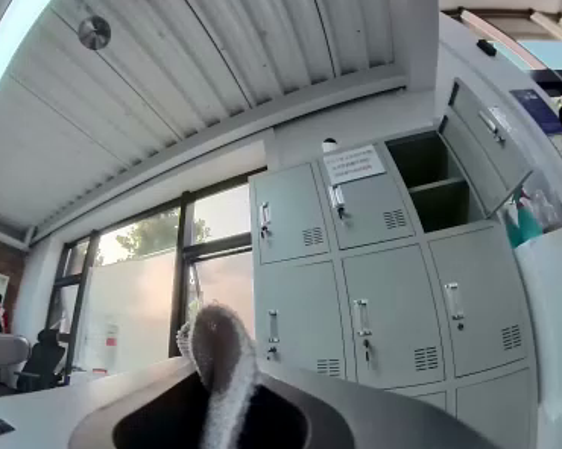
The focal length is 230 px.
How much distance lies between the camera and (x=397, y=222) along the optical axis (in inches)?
32.01

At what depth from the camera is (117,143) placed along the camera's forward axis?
1884mm

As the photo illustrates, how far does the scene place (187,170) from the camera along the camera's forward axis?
2055mm

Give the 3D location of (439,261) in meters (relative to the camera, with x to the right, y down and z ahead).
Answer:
(0.527, 0.113, 0.713)

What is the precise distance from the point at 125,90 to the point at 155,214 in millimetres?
1409

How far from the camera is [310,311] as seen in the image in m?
0.75

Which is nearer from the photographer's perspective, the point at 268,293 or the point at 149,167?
the point at 268,293

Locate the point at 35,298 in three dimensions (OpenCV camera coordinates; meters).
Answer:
(-3.486, 1.060, 2.033)

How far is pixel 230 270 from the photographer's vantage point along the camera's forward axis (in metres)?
1.87

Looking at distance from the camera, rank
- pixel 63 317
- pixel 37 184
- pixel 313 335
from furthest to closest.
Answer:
1. pixel 63 317
2. pixel 37 184
3. pixel 313 335

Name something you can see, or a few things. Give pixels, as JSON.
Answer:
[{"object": "fuzzy grey fabric cloth", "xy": [222, 381]}]

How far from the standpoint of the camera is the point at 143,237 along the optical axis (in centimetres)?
231.7

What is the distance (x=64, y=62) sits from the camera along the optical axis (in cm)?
106.8

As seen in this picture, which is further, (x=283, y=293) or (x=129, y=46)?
(x=129, y=46)

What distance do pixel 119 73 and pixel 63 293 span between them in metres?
3.19

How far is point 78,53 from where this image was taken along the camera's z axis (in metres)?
1.07

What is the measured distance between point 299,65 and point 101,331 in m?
2.56

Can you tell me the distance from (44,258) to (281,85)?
405.2 cm
